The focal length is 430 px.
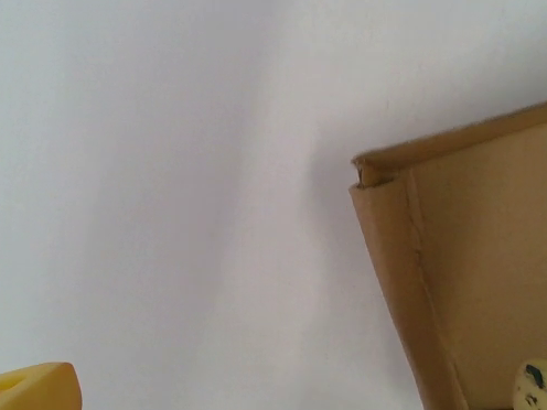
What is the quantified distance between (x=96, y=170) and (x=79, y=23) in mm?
69

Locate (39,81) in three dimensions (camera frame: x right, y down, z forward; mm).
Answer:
(-120, -63, 227)

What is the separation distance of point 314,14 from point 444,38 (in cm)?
4.8

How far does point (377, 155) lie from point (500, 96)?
4.4cm

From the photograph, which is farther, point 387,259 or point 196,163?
point 196,163

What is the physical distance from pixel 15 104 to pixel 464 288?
23.8cm

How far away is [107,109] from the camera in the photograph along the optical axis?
211 millimetres

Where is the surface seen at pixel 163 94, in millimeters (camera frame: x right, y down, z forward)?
(-49, -49, 196)

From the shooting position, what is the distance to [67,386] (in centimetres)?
9.3

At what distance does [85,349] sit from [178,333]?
2.73 inches

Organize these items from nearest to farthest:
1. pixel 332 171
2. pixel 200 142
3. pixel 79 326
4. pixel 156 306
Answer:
1. pixel 332 171
2. pixel 200 142
3. pixel 156 306
4. pixel 79 326

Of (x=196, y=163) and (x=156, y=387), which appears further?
(x=156, y=387)

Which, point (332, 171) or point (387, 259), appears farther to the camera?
point (332, 171)

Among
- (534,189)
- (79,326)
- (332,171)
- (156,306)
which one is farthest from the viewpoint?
(79,326)

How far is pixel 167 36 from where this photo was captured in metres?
0.19

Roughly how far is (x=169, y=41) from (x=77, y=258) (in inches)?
4.92

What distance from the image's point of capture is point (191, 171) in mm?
197

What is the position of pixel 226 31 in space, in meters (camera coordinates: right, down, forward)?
(-0.019, -0.070, 0.179)

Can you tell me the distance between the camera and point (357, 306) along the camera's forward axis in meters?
0.17

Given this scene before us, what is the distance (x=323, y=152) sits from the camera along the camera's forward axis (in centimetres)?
16.9

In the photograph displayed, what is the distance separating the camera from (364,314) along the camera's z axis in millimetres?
172

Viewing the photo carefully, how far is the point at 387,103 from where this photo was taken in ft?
0.51

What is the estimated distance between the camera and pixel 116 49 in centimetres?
20.4
